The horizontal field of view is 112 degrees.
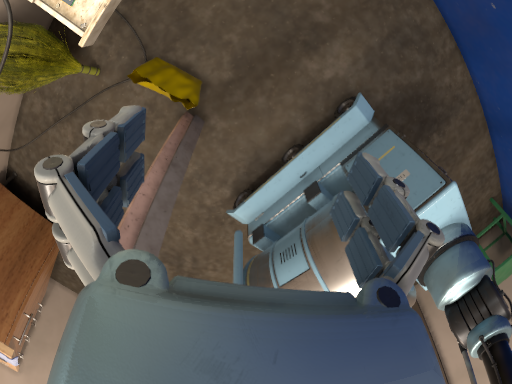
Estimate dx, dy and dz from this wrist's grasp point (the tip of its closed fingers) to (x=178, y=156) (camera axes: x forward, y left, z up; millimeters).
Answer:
(552, 210, 83)

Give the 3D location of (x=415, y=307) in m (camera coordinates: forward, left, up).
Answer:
(1.654, -1.248, -0.904)

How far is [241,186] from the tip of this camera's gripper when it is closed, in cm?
102.8

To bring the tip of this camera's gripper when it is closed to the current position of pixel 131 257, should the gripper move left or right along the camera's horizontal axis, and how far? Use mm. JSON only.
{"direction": "left", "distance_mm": 23}

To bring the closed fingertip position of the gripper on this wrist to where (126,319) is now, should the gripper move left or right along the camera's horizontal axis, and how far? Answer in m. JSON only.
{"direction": "left", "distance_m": 0.019}

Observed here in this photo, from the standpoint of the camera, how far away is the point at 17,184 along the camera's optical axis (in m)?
1.11

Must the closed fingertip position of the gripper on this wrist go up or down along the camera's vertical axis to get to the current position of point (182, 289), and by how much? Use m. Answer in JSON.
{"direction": "down", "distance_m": 0.036}

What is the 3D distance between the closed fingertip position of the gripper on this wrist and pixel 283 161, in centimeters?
90.0

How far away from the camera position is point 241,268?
835 mm

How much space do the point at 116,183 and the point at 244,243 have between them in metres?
1.31

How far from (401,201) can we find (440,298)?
56.2 cm

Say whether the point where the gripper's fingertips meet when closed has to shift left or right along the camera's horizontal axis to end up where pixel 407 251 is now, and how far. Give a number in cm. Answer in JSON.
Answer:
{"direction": "right", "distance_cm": 5.6}

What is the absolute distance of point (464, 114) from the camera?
3.153 ft

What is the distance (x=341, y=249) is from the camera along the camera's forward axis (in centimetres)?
62.1

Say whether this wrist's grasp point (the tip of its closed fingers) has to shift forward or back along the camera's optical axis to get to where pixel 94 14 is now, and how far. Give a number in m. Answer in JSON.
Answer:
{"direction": "forward", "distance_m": 0.072}

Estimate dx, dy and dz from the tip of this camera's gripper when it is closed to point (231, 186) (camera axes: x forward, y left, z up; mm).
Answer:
(1025, 105, 9)

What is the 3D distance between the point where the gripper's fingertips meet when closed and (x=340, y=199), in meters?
0.06

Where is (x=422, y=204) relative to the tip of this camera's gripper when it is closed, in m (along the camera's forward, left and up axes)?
(0.359, -0.377, -0.044)

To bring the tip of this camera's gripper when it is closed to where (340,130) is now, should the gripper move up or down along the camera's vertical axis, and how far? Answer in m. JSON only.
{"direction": "up", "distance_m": 0.198}

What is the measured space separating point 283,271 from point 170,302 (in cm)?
70.9
